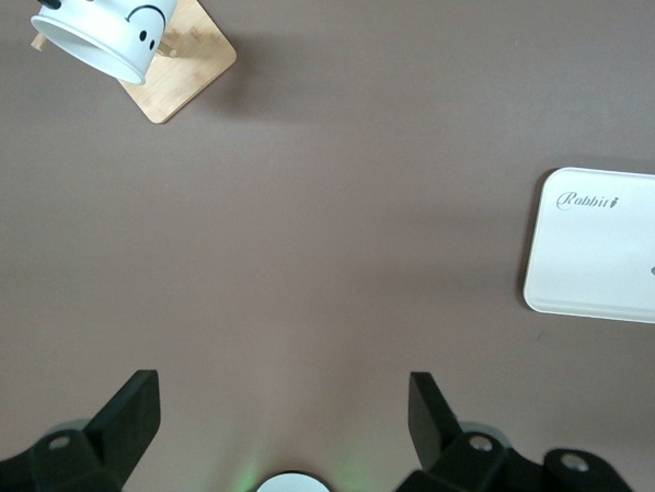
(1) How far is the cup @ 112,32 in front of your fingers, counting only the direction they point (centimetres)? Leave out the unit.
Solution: 18.6
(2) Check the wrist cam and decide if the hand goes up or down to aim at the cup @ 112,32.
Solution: up
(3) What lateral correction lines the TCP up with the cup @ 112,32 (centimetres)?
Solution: 14.7 left
